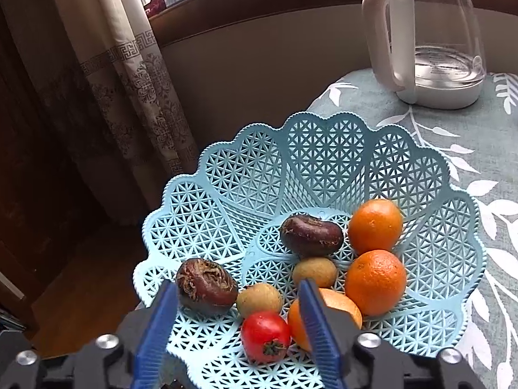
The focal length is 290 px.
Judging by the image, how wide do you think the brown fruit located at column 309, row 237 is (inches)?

1 in

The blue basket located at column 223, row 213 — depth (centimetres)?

23 cm

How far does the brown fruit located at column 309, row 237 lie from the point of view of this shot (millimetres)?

175 mm

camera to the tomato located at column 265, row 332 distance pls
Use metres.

0.14 m

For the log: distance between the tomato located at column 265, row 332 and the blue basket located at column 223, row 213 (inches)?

4 in

